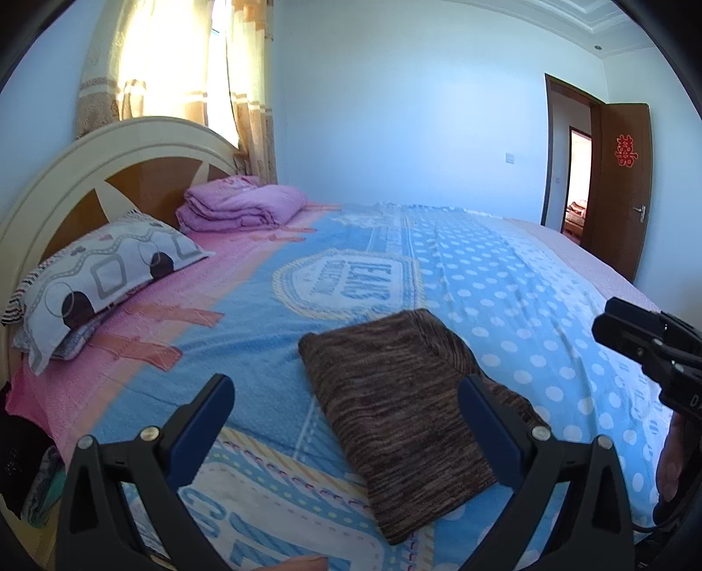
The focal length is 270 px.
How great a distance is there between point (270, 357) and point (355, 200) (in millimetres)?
2200

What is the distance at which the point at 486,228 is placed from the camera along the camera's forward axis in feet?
3.368

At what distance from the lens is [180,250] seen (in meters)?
0.631

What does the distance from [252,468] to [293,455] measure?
0.140ft

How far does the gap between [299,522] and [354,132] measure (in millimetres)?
2500

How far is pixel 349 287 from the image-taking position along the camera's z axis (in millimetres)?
546

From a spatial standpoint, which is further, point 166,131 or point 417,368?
point 166,131

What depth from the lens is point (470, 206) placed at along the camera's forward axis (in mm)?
2102

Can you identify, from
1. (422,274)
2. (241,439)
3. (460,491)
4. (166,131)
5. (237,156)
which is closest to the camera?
(460,491)

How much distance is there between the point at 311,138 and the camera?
6.967 feet

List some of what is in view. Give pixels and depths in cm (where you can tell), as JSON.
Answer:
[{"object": "blue dotted bedspread", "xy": [505, 281], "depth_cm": 56.3}, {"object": "patterned pillow", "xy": [101, 281]}, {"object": "brown door", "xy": [619, 189]}, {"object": "folded pink quilt", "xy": [241, 207], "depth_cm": 97.3}, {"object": "brown striped knit garment", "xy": [395, 417], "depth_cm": 23.4}]

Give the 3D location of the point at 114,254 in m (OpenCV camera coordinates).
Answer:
(-0.514, -0.103, 0.436)

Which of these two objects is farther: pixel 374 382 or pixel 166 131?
pixel 166 131

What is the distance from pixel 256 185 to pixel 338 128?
1229 mm

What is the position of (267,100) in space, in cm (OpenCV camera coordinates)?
(-53.8, -142.4, 148.1)

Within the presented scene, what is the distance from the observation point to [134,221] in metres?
0.578

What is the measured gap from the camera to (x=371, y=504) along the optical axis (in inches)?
6.58

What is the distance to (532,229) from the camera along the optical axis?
43.98 inches
